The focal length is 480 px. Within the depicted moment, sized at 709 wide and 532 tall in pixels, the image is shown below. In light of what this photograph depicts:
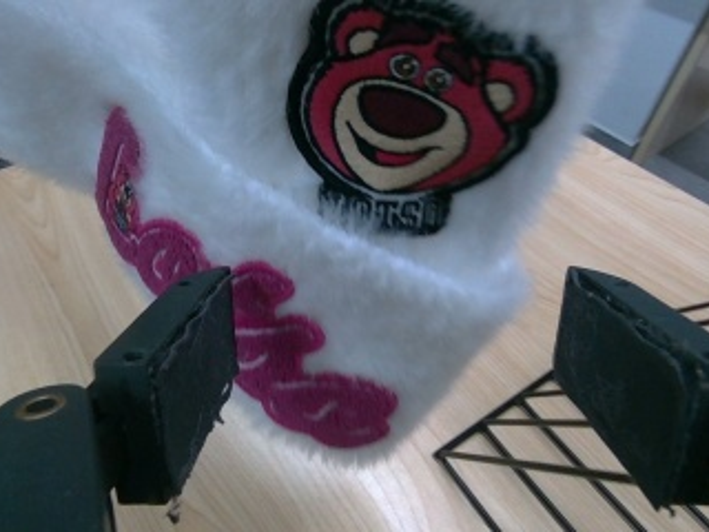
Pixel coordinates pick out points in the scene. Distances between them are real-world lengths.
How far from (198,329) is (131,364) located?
0.017 meters

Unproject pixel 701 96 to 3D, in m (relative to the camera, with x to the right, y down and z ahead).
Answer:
(0.994, -0.486, 1.366)

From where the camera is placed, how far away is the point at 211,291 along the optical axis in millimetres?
87

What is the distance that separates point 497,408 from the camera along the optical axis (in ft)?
0.939

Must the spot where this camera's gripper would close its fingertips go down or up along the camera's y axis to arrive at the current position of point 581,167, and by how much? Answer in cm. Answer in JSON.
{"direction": "up", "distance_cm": 9.9}

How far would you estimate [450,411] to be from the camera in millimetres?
287

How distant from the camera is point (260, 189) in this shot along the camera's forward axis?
12.8 cm

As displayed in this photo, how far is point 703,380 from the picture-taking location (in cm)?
6.2

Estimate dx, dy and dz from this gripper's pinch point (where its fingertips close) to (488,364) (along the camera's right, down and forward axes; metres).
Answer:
(0.077, 0.057, 0.197)

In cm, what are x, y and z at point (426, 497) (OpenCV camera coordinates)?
(3.8, 12.3, 25.5)

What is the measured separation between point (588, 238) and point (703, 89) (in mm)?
1324

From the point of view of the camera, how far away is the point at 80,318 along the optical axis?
32.5 cm

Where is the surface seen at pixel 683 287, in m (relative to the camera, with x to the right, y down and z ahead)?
(0.245, 0.016, 0.355)

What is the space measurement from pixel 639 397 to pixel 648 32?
147.7 centimetres

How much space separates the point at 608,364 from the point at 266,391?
0.332 feet

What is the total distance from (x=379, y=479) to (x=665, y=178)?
57.84 inches

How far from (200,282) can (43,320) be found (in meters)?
0.299

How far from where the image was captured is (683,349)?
0.214 feet

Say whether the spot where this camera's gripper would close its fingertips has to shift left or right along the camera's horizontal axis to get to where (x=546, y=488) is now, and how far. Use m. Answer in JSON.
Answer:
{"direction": "right", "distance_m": 0.094}

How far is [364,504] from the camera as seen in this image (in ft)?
0.827

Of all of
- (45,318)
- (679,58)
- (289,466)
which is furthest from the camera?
(679,58)

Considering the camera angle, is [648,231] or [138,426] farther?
[648,231]

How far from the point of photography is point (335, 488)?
25.7 cm

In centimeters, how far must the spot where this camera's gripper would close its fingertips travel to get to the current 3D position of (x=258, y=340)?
5.1

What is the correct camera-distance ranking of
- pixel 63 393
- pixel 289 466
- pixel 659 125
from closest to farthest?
pixel 63 393, pixel 289 466, pixel 659 125

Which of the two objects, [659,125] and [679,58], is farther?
[659,125]
